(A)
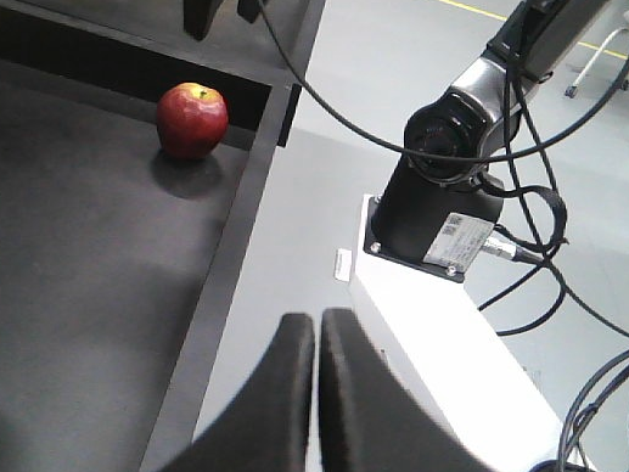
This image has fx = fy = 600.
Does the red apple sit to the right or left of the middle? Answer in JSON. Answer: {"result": "left"}
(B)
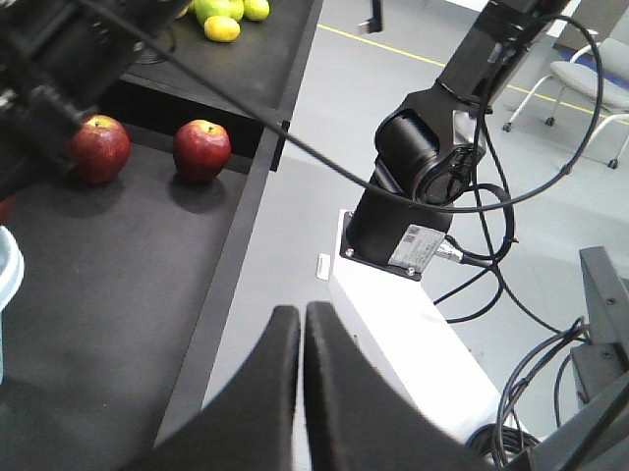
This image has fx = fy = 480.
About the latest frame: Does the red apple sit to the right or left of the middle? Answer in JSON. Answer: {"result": "left"}
